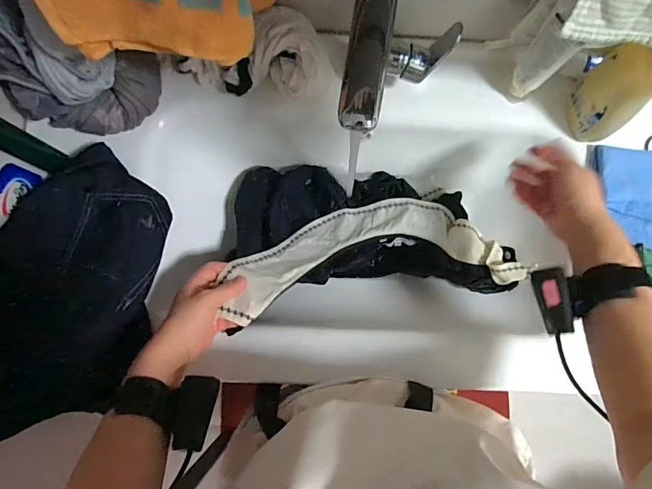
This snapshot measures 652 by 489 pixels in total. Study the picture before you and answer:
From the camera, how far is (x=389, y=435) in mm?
325

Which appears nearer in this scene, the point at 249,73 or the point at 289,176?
the point at 249,73

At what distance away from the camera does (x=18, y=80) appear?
467 mm

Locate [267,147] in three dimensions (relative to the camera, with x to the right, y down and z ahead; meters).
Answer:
(-0.091, -0.154, 0.663)

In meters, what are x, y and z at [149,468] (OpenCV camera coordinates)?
(-0.159, 0.203, 0.386)

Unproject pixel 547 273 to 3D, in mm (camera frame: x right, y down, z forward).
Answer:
(233, 31, 421)

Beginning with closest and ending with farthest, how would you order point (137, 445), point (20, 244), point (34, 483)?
point (137, 445) < point (20, 244) < point (34, 483)

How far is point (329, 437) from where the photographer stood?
31.6 centimetres

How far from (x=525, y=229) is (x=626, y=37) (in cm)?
29.4

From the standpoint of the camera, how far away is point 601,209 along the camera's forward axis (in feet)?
1.374

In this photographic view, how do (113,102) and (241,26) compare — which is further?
(113,102)

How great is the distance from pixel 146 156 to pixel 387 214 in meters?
0.342

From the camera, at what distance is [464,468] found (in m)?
0.272

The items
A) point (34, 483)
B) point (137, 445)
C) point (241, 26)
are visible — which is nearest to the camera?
point (241, 26)

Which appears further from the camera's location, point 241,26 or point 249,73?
point 249,73

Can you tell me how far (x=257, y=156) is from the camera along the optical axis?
66.5 cm

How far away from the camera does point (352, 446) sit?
309 millimetres

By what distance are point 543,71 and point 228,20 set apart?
37.2cm

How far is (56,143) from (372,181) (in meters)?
0.440

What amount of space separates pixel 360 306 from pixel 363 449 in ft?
1.054

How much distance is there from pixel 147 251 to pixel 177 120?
0.185m

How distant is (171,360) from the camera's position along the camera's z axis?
1.465 ft

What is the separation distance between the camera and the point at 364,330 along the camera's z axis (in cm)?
61.6
